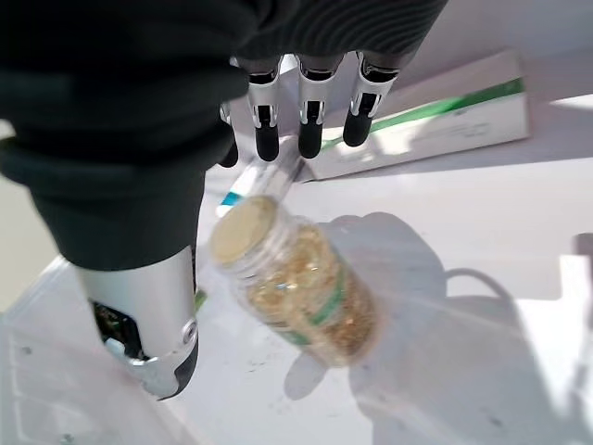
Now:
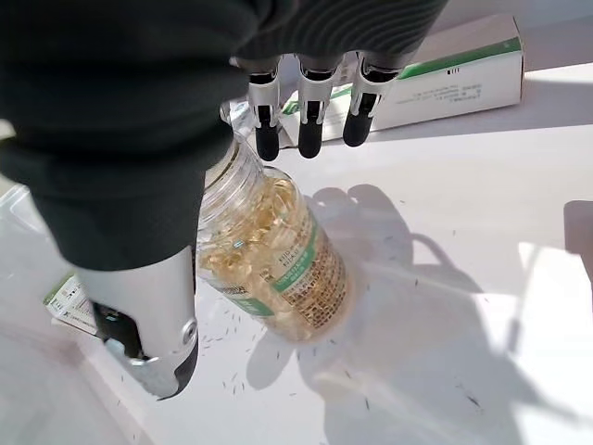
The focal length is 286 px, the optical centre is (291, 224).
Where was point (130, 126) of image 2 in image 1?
on the gripper
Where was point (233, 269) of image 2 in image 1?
[276, 307]
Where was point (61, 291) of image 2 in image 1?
hidden
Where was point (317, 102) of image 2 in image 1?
on the gripper
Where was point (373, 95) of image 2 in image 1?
on the gripper
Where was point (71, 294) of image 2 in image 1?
hidden
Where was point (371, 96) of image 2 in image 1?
on the gripper
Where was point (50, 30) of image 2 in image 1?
on the gripper
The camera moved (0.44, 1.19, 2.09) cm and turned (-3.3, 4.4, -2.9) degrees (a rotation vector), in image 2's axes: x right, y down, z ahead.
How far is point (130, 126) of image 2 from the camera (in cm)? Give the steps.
Match in image 1: it moves with the camera, so can't triangulate
Depth by eye ~ 4.6 cm
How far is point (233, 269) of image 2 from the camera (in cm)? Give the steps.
Match in image 1: (276, 307)
Lens distortion: small
With the camera's turn undone = (276, 307) rotated by (3.3, -4.4, 2.9) degrees = (250, 289)
Disparity in y = 289 - 269 = 20 px
Pixels from centre = 289 - 224 = 65 px
Depth = (focal length * move down - pixels from centre * move ahead) / disparity = (286 * 1.19 - 65 * 2.09) / 20 = (340.34 - 135.85) / 20 = 204.49 / 20 = 10.2 cm
